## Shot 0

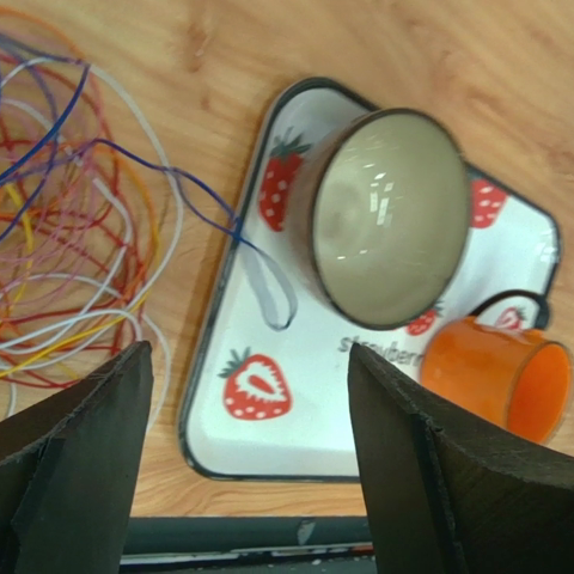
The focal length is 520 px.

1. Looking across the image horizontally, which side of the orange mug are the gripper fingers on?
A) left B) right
A
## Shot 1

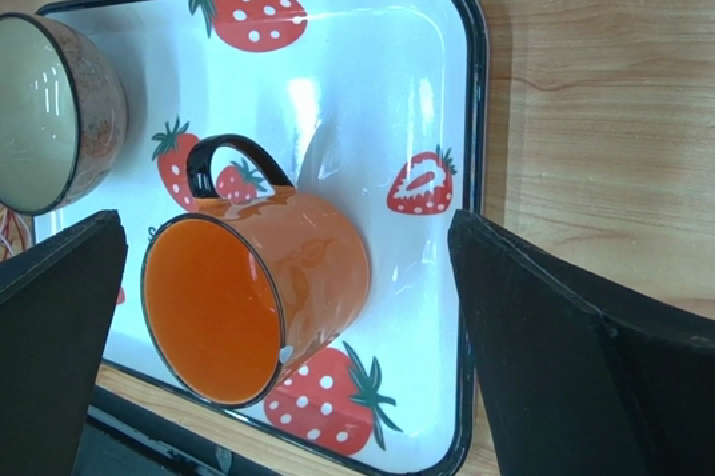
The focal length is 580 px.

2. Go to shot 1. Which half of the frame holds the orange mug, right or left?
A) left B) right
A
